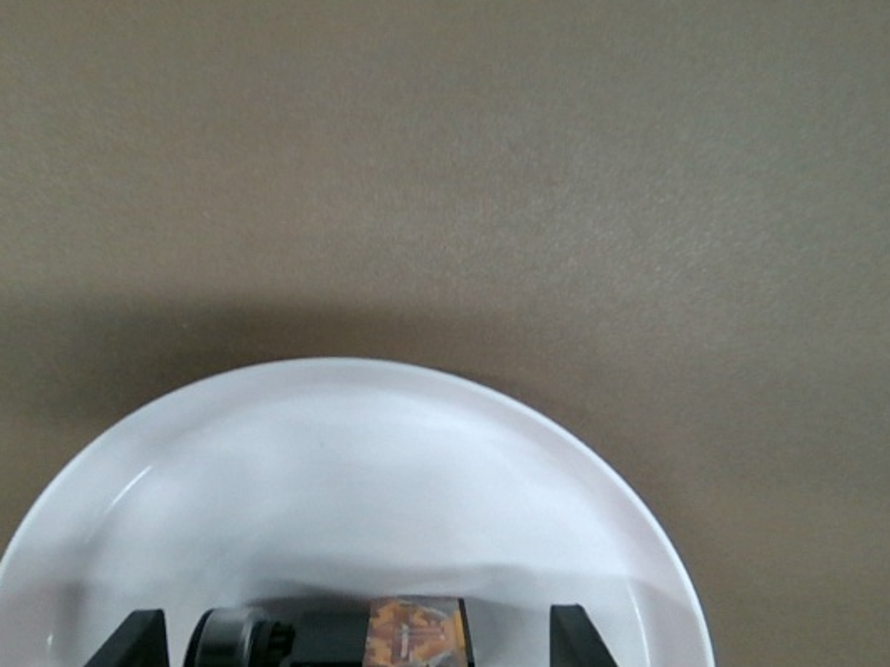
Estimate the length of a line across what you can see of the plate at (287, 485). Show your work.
True span ≈ 16.3 cm
Edges: (23, 522), (697, 602)
Apparent span = √((697 − 23)² + (602 − 522)²) = 679 px
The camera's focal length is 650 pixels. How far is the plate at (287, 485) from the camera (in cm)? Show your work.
Depth = focal length × true span / apparent span = 650 × 16.3 / 679 = 15.6 cm
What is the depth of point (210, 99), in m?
0.159
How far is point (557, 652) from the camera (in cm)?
14.1
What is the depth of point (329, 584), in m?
0.169
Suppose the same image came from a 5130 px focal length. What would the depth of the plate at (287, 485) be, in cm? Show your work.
Depth = focal length × true span / apparent span = 5130 × 16.3 / 679 = 123.2 cm
